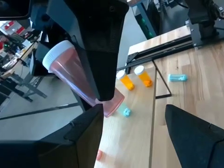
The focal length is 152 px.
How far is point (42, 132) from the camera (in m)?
2.466
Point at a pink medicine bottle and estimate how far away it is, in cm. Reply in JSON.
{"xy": [73, 77], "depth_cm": 11.3}
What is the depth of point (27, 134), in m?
2.665
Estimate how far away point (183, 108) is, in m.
0.476
